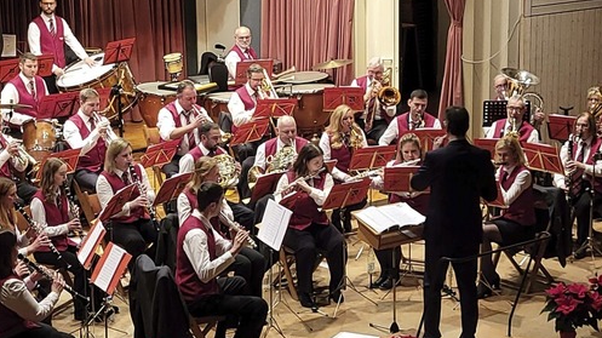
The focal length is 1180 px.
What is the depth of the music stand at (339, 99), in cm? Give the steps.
Endpoints: (321, 103), (363, 103)
True size: about 38.6 cm
Size in pixels = 363 - 321 = 42 px
Distance from the camera = focal length * true size / size in pixels = 1180 * 38.6 / 42 = 1084.5 cm
